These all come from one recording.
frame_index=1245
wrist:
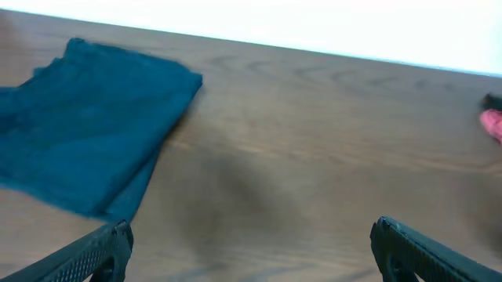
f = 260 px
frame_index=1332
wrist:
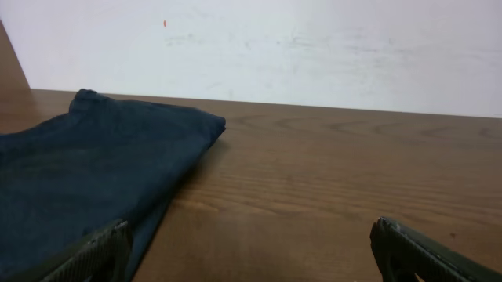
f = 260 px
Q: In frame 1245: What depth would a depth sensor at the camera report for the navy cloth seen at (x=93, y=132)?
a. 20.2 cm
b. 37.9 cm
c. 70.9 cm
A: b
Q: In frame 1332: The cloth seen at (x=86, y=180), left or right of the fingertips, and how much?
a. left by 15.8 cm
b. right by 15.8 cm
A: a
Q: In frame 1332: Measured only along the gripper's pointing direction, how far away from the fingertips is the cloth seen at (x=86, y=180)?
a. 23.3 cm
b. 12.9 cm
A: b
